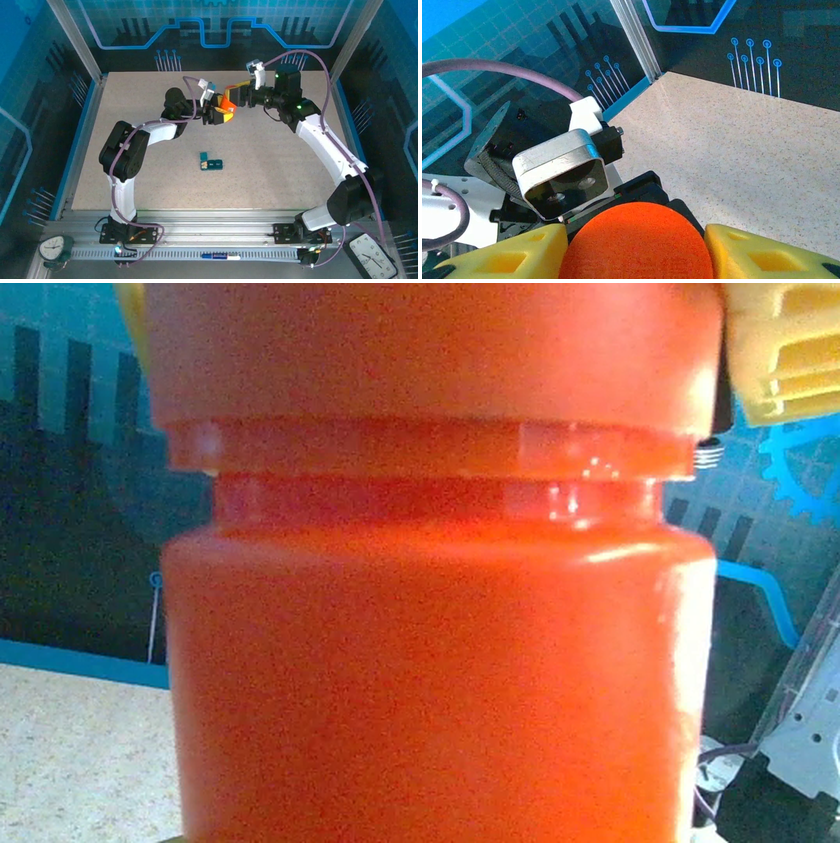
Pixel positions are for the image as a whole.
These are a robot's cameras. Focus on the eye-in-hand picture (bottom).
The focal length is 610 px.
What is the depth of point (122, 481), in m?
0.586
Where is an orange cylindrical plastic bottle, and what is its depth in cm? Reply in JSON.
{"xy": [441, 778], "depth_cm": 5.0}
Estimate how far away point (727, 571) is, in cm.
70.8
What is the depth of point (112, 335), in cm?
53.8
